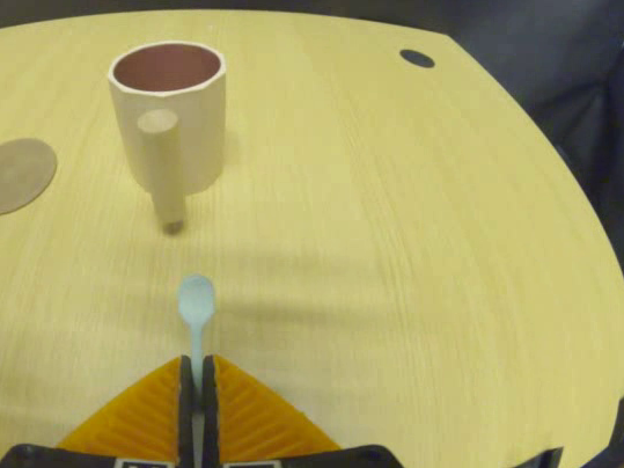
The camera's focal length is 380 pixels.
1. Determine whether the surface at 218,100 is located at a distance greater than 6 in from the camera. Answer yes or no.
yes
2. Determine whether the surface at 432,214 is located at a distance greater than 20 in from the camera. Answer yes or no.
no
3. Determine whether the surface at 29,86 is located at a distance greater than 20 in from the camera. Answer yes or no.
no
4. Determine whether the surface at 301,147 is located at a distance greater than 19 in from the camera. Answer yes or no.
no
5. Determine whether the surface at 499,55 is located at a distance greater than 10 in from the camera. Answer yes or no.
yes
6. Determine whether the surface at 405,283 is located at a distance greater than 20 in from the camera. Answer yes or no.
no
